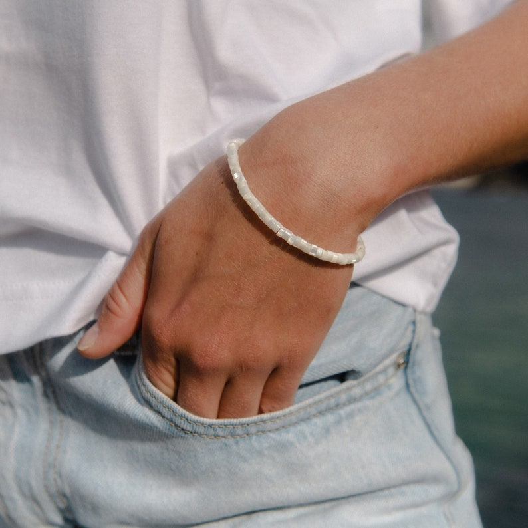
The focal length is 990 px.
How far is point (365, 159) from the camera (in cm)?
36.9
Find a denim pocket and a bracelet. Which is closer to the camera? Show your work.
Denim pocket: pixel (278, 417), depth ≈ 40.5 cm
Bracelet: pixel (278, 225), depth ≈ 36.7 cm
Compare the depths: 36.7 < 40.5
Closer to the camera: bracelet
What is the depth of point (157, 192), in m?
0.406
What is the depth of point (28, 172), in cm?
41.5
